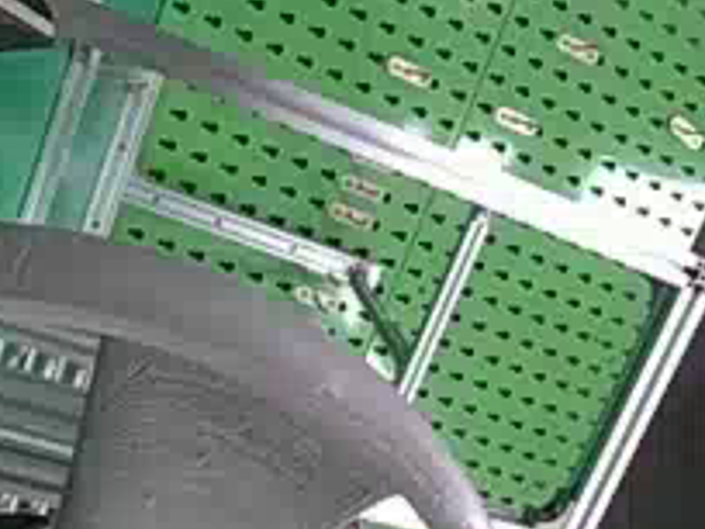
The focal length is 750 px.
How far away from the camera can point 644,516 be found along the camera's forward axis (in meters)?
1.551

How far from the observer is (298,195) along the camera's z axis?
122.2cm

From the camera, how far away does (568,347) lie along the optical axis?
1.356m

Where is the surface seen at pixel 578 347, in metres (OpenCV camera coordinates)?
(0.421, 0.154, 1.360)

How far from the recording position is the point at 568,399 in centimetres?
137.9

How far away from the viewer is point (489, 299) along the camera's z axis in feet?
4.298

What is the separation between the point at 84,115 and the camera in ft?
3.138

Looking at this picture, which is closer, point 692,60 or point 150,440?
point 150,440

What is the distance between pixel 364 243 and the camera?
49.39 inches

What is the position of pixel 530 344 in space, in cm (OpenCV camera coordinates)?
(32.5, 14.5, 134.1)

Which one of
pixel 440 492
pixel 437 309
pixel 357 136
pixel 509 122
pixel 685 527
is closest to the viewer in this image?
pixel 440 492

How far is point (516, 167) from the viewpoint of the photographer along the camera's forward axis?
1262 mm

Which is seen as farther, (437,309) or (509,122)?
(509,122)

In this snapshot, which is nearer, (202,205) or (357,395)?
(357,395)

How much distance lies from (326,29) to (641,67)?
541mm

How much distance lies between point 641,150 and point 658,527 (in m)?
0.830

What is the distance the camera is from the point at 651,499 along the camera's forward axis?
5.066 ft

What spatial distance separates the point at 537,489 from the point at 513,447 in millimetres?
106

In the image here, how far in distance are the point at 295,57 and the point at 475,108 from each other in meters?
0.304

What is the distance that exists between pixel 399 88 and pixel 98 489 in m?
1.084

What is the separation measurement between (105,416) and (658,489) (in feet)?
5.223

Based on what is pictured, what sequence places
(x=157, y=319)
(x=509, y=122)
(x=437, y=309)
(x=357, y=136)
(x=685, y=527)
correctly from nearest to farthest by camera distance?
(x=157, y=319) → (x=357, y=136) → (x=437, y=309) → (x=509, y=122) → (x=685, y=527)

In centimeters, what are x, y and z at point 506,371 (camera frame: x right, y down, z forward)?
(28.2, 19.6, 134.7)
